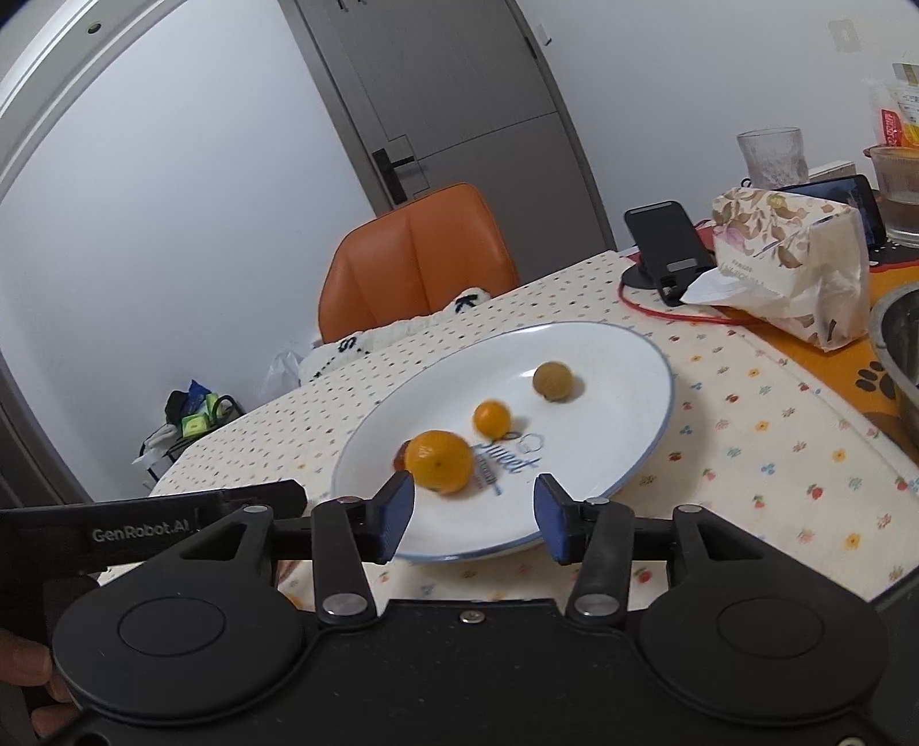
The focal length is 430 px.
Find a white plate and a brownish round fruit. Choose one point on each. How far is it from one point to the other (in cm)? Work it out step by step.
White plate: at (603, 356), depth ≈ 26.8 cm
Brownish round fruit: at (553, 381), depth ≈ 27.2 cm
Gap across the image ≈ 3.7 cm
Depth gap = 27.2 - 26.8 = 0.4 cm
Total distance = √(gap across the image² + depth gap²) = √(3.7² + 0.4²) = 3.7 cm
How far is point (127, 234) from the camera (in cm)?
144.1
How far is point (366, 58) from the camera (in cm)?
131.2
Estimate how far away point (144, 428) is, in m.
1.840
